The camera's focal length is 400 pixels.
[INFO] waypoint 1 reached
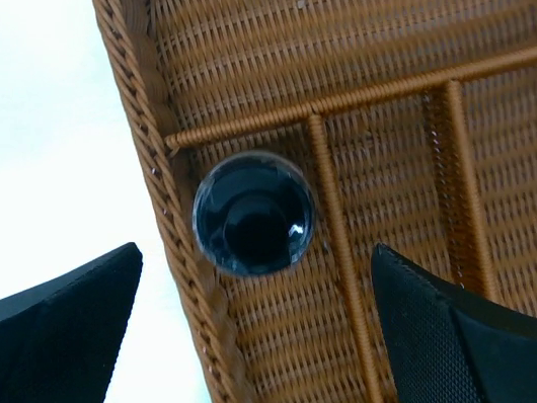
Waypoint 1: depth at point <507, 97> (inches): 11.0
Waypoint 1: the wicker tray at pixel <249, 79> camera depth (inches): 11.0
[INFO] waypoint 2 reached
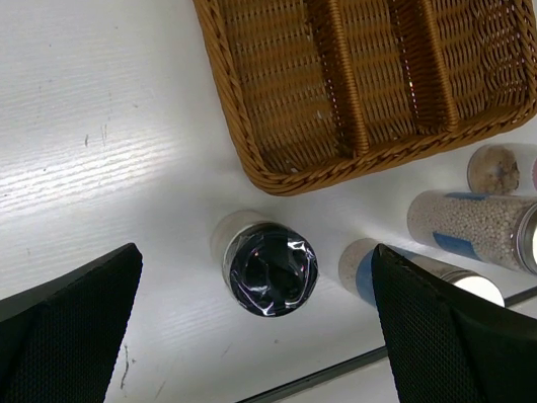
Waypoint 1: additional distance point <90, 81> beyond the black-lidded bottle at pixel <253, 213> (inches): 4.6
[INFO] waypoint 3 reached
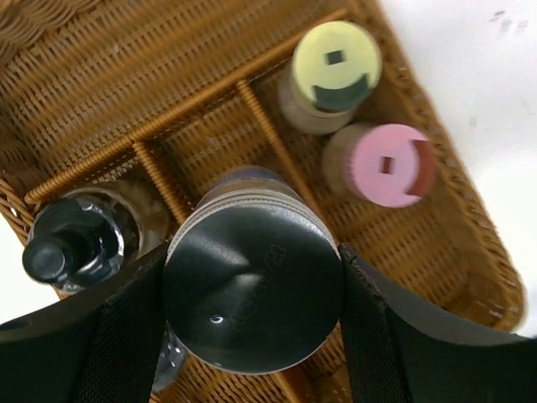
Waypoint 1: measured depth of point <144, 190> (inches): 11.7
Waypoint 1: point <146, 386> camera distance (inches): 12.6
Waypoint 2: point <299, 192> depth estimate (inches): 12.4
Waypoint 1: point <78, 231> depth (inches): 11.9
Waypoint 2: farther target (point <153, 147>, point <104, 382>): point <153, 147>
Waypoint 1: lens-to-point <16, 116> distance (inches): 11.4
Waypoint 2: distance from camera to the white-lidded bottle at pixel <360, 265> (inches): 14.1
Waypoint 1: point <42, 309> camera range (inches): 3.4
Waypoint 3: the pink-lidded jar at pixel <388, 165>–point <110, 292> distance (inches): 6.6
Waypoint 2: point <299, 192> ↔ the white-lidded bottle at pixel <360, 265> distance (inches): 3.8
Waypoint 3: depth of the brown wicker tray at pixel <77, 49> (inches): 12.2
